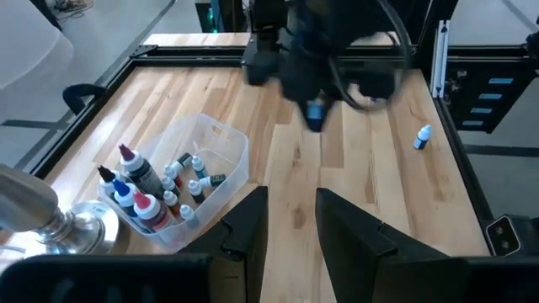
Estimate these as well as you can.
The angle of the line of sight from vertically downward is 41°.
